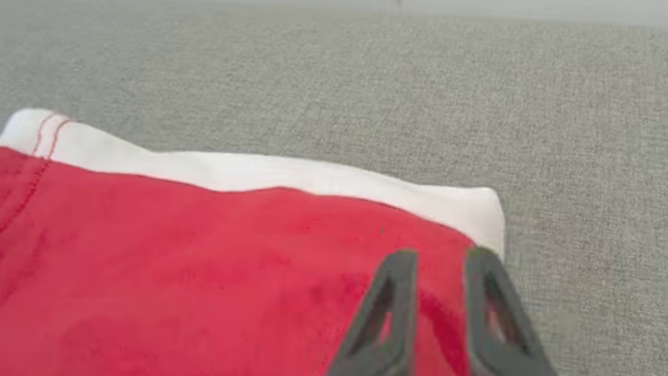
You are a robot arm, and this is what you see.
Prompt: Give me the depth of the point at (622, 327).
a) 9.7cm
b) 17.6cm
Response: b

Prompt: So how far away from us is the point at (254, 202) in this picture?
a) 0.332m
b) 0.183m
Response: b

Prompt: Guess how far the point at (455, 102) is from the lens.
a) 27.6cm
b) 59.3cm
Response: a

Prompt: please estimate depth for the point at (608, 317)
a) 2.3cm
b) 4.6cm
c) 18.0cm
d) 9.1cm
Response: c

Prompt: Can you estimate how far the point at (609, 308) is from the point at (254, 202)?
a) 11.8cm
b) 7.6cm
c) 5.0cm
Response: a

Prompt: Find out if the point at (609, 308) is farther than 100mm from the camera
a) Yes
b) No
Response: a

